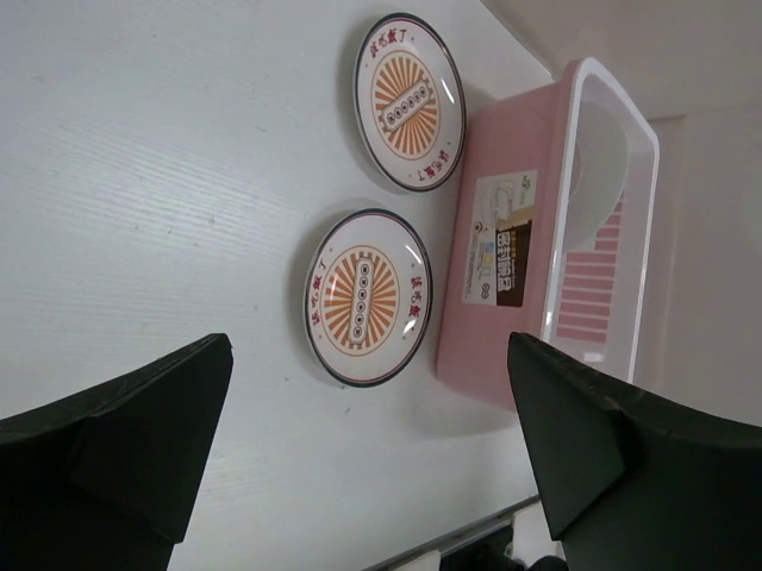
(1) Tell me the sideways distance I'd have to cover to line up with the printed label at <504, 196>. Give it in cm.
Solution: 14.1cm right
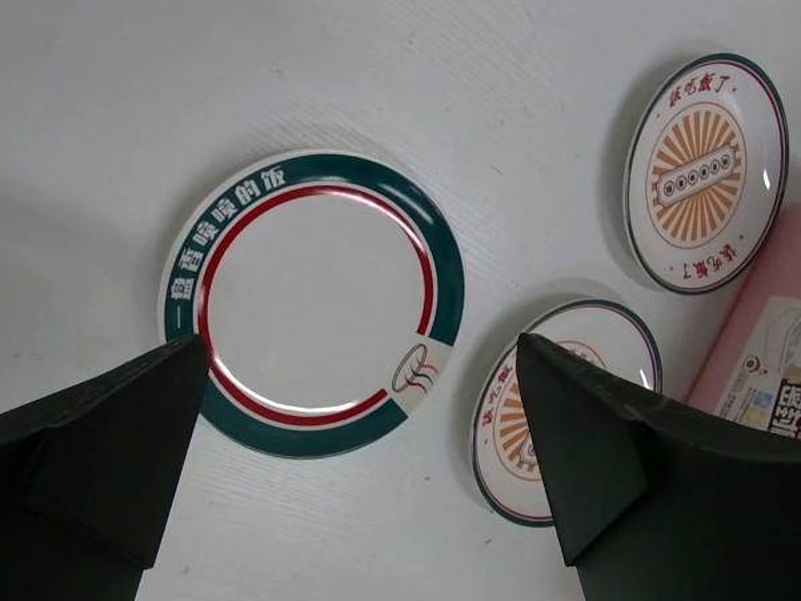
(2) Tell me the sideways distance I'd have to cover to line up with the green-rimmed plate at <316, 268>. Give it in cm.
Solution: 2.9cm left
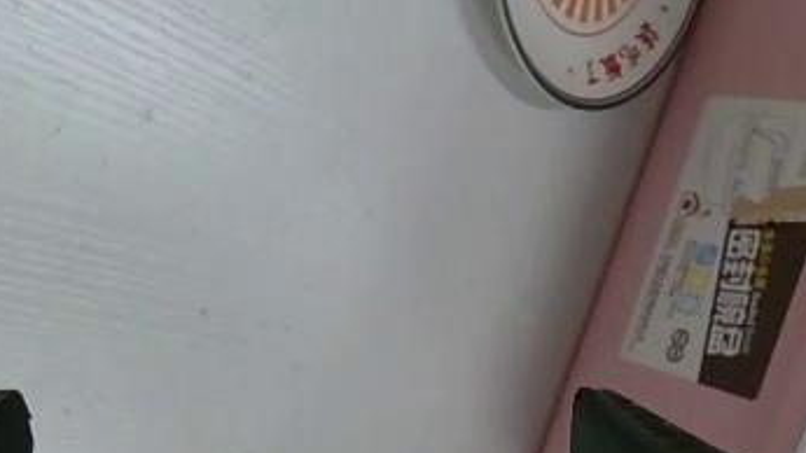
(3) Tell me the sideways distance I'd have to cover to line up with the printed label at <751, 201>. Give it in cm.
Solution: 22.0cm right
